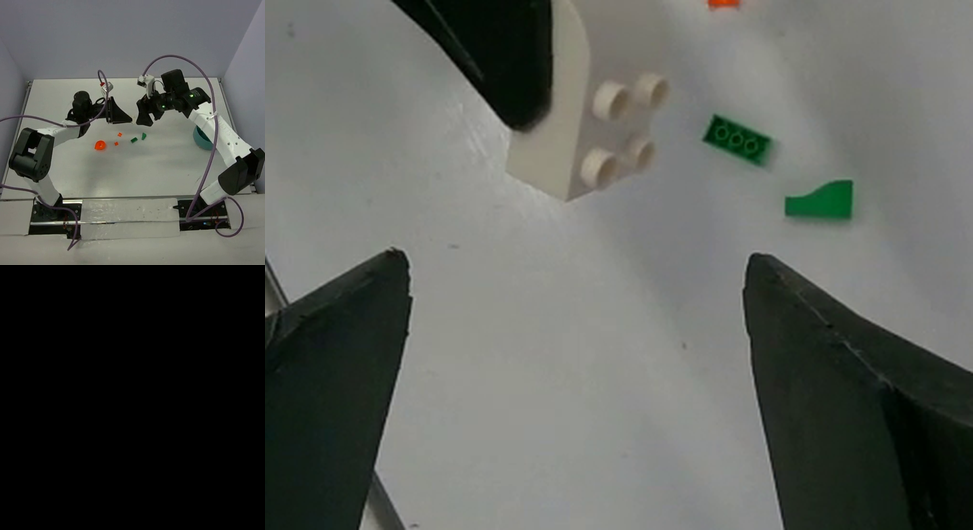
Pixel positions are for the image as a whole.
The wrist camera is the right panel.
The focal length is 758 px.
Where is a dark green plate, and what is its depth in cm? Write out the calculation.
Location: (740, 134)
Edges: (709, 126), (769, 154)
Size in pixels = sqrt((769 - 709)^2 + (154 - 126)^2) = 66 px
Actual size ≈ 3.3 cm
Depth = focal length * actual size / size in pixels = 758 * 3.3 / 66 = 37.9 cm
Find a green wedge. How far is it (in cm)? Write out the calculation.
Location: (820, 201)
Edges: (786, 200), (853, 200)
Size in pixels = 853 - 786 = 67 px
Actual size ≈ 3.2 cm
Depth = focal length * actual size / size in pixels = 758 * 3.2 / 67 = 36.2 cm
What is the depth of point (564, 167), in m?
0.168
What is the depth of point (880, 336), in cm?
10.0
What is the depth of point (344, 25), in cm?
43.9
